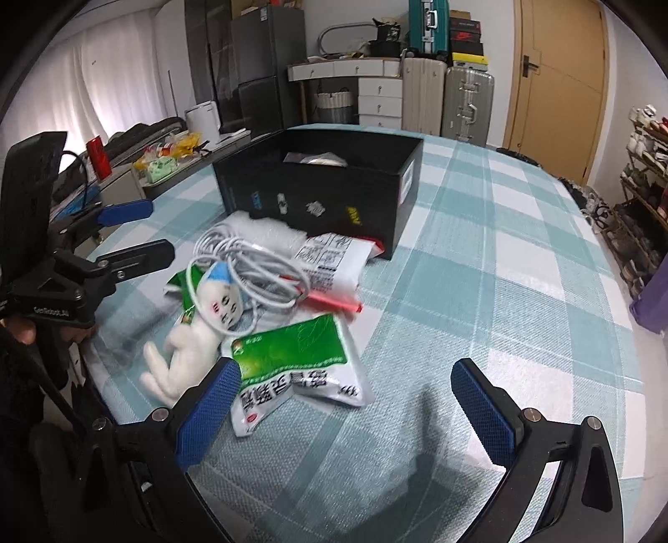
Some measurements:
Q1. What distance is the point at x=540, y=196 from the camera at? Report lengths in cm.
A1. Approximately 31.0 cm.

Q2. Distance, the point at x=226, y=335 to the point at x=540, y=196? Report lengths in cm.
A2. I get 45.8 cm.

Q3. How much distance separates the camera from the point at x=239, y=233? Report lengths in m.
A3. It's about 0.198 m away.

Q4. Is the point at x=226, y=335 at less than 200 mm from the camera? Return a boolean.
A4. true

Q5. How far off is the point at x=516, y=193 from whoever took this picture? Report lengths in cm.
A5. 30.6 cm or so.

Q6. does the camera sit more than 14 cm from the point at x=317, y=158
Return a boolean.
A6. true

